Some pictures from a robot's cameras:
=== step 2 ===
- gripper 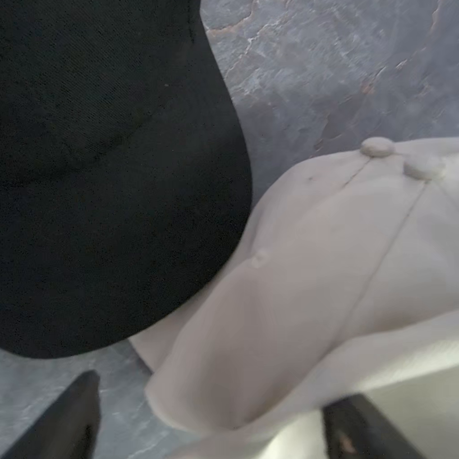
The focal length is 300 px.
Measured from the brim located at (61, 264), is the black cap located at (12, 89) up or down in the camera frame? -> up
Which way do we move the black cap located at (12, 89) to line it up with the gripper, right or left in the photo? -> right
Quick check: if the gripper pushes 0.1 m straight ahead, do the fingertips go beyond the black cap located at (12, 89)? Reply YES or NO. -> YES
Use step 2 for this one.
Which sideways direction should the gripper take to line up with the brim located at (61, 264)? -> left
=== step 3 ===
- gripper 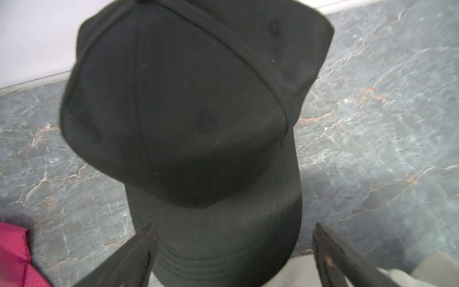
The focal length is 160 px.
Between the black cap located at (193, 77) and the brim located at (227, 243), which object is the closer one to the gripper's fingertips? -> the brim
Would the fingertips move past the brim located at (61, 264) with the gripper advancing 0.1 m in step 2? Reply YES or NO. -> YES
